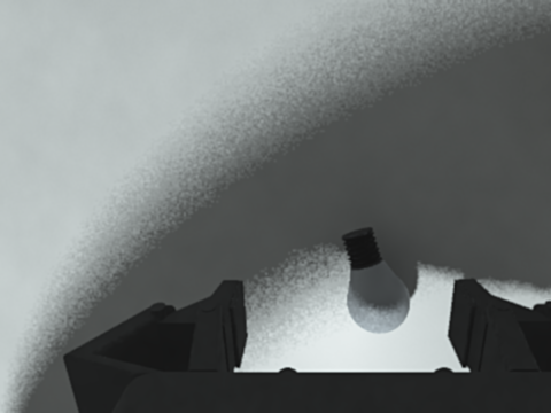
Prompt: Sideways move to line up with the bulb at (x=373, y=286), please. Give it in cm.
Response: right by 1.1 centimeters

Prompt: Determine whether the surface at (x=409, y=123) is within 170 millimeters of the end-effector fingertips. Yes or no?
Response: yes

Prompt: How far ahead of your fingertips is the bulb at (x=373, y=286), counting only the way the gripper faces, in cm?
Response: 1.6 centimeters

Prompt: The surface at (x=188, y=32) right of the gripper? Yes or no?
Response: no

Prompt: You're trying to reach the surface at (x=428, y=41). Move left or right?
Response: right

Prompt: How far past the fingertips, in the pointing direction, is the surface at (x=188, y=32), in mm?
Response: 83 millimeters

